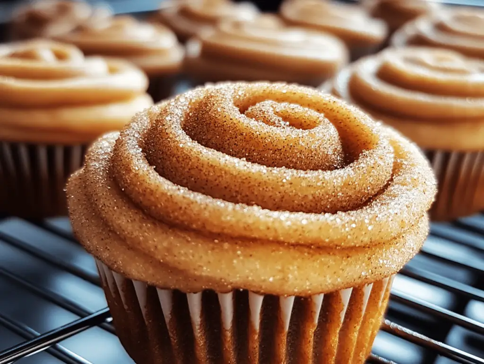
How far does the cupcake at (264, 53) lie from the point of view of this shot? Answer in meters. Estimated at 0.351 meters.
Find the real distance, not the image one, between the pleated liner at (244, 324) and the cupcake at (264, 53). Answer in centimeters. Just about 17.2 centimeters.
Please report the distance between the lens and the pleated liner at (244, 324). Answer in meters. Close to 0.205 meters.
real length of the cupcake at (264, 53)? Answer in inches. Roughly 2.8 inches at its longest.
